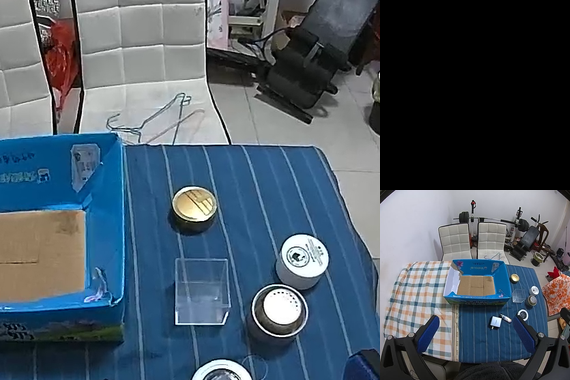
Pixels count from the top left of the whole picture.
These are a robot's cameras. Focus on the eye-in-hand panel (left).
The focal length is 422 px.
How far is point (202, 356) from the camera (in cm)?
53.7
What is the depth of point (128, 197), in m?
0.673
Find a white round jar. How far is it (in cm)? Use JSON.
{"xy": [302, 260], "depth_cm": 58.3}
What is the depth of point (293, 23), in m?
1.919
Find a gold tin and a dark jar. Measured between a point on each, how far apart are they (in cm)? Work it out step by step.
Gold tin: at (193, 210), depth: about 64.1 cm
Dark jar: at (280, 312), depth: about 52.6 cm
Gap in the image plane: about 17.3 cm
Depth gap = 64.1 - 52.6 = 11.5 cm
Total distance = sqrt(gap in the image plane^2 + depth gap^2) = sqrt(17.3^2 + 11.5^2) = 20.8 cm
